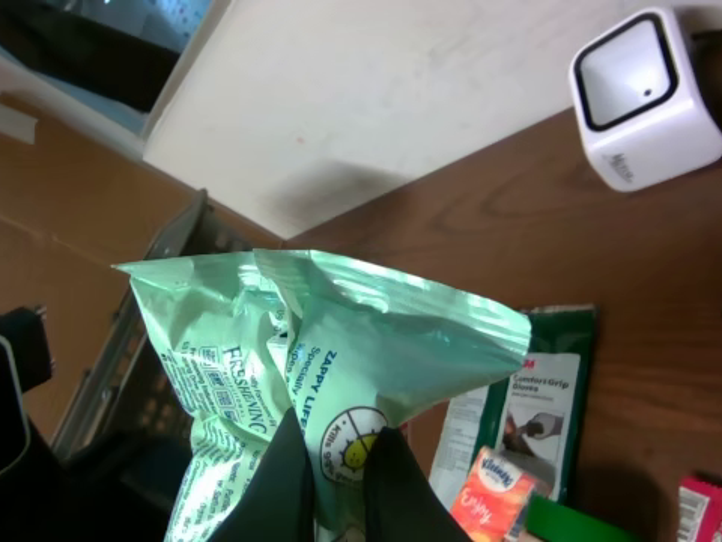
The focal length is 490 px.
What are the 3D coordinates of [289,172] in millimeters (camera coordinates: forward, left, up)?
(860, 128, 175)

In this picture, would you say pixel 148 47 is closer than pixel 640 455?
No

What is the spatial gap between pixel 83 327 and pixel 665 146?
0.883 meters

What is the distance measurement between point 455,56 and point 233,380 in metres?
0.535

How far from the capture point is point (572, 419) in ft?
1.264

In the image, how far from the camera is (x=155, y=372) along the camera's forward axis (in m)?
0.525

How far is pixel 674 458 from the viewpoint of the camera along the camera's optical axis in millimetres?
332

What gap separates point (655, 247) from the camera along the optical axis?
0.409 m

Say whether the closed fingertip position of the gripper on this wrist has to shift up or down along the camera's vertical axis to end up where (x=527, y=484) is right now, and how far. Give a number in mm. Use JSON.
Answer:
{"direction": "down", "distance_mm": 121}

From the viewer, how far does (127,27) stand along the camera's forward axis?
0.763 m

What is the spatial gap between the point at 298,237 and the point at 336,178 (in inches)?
10.28

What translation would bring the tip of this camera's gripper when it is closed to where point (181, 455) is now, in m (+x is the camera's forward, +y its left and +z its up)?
(0.061, 0.053, -0.026)

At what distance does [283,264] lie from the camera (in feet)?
0.304

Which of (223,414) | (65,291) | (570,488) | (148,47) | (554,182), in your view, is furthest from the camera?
(65,291)

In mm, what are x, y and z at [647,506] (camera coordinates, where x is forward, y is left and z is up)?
(330, -187, -155)

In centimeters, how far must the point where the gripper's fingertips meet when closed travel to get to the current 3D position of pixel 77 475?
10.7

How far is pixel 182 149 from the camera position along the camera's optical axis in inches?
35.49

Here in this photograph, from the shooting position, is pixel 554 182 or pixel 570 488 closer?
pixel 570 488

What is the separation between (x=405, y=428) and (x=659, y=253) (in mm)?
296

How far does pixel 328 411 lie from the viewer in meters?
0.072

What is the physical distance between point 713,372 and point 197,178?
902 millimetres

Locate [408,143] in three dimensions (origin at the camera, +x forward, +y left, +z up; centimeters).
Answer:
(70.3, -6.6, 18.2)

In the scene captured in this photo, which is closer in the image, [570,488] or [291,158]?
[570,488]

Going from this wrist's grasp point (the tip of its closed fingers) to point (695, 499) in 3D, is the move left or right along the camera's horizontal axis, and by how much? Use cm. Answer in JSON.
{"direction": "right", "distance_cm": 20.5}

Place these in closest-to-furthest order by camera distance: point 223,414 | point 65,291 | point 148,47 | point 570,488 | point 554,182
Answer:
point 223,414
point 570,488
point 554,182
point 148,47
point 65,291

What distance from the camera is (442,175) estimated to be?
0.711m

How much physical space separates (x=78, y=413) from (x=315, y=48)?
61.3 cm
